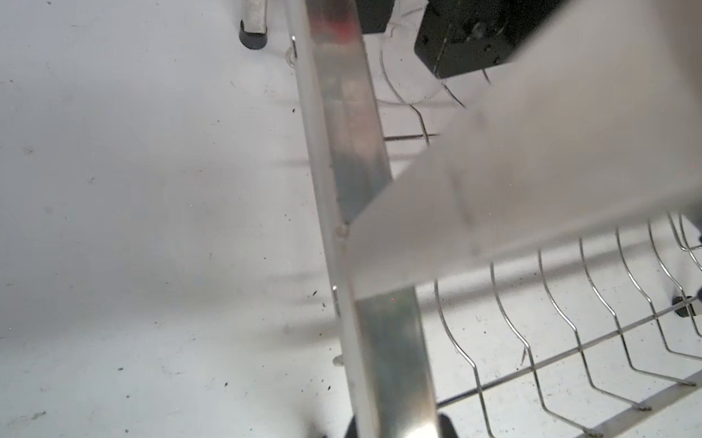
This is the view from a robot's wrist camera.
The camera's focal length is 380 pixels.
the point at <493, 19> further than 0.3 m from cam
Answer:
Nope.
does the point at <169, 297> exceed 0.4 m in distance from the camera
Answer:
Nope.
delta depth the point at <677, 420> vs the point at <3, 221> (m)? Number only.
Answer:
0.070
Is the point at <512, 28> or is the point at <52, 271> the farther one from the camera?
Answer:
point at <52, 271>
How far back from the lens is the point at <0, 226> (m)? Number only.
Answer:
0.187
So how far is the point at <52, 271> from the point at <677, 420> (m)? Number only.
Answer:
0.404
